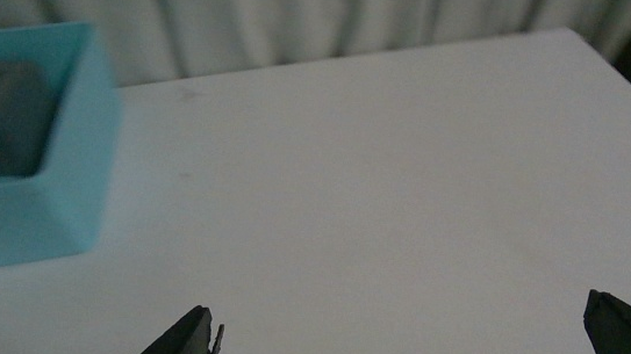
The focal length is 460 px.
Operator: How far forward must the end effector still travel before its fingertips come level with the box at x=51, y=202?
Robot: 23.7 cm
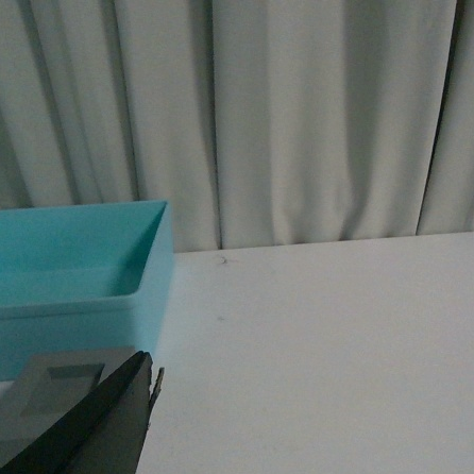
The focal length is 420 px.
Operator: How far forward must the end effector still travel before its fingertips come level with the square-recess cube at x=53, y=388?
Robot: 17.9 cm
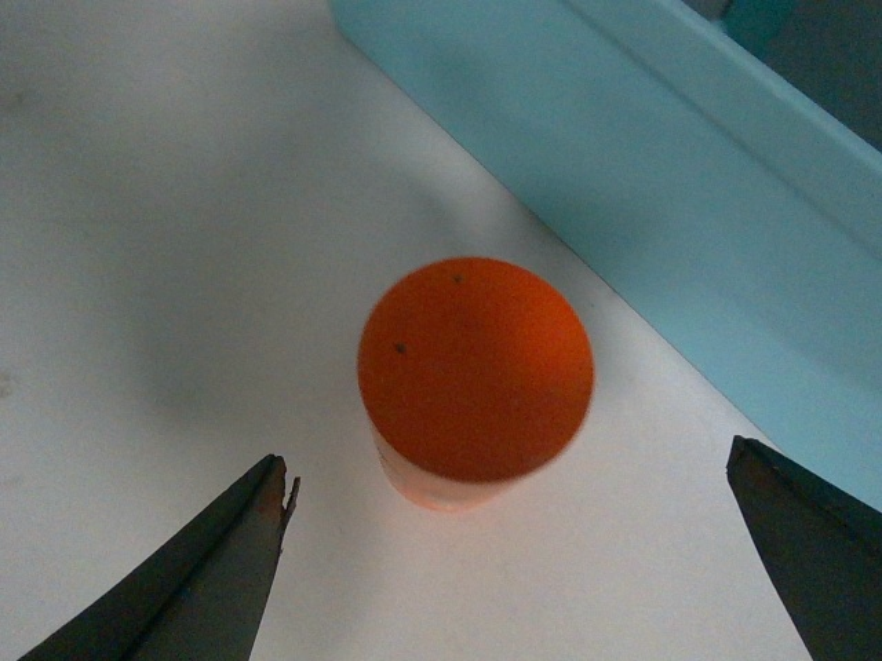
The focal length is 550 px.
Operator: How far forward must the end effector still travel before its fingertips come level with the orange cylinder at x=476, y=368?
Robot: 1.1 cm
